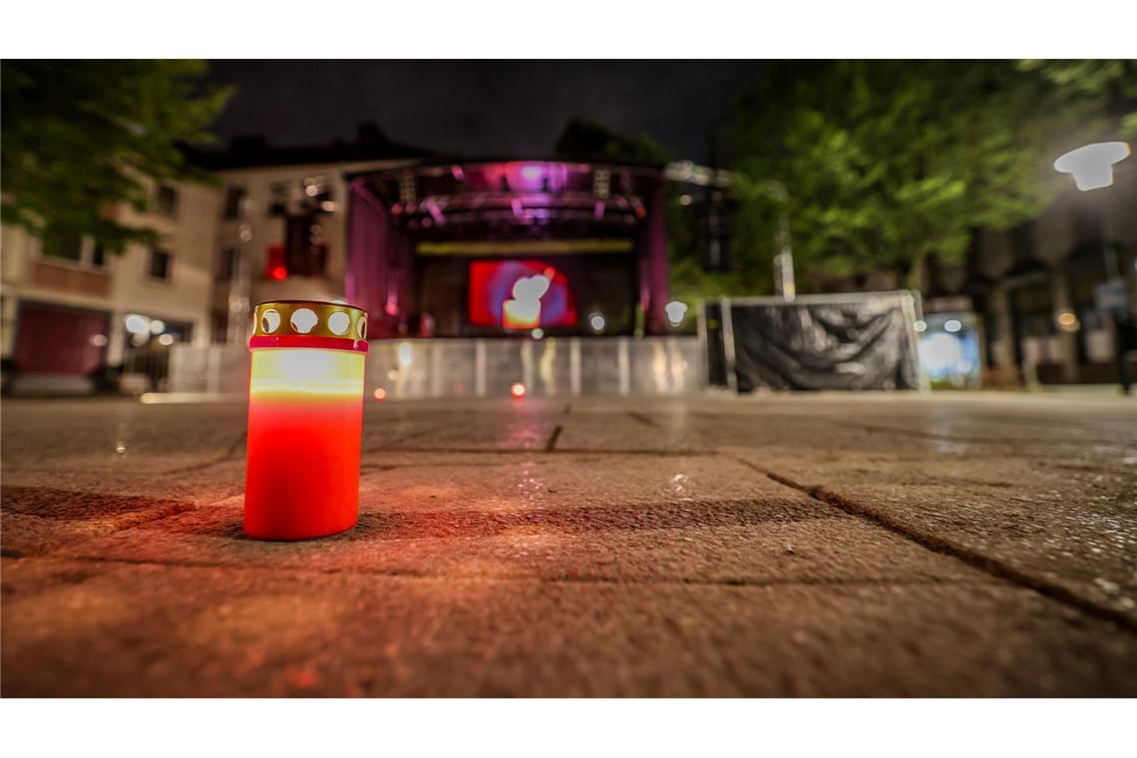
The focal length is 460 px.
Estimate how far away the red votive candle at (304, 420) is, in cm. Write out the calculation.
Endpoints: (309, 301), (300, 540)
Real size ≈ 34.3 cm
Apparent size = sqrt((309 - 300)^2 + (540 - 301)^2) = 239 px
Depth = focal length * real size / apparent size = 460 * 34.3 / 239 = 66.0 cm
